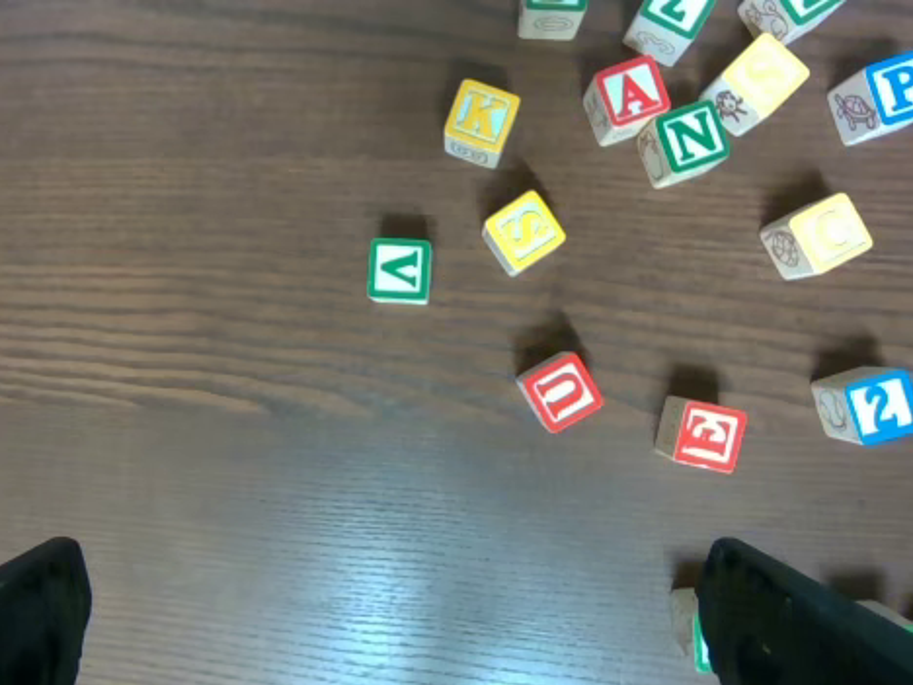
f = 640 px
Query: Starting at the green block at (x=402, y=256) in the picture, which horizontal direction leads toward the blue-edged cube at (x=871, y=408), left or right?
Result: right
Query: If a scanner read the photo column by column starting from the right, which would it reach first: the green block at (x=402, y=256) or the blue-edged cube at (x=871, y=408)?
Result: the blue-edged cube
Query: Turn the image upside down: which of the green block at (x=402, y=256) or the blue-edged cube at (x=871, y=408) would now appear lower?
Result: the green block
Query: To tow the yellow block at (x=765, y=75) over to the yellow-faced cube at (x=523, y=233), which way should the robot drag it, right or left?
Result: left
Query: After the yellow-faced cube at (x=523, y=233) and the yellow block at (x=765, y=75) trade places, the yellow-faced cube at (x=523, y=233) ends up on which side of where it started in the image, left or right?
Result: right
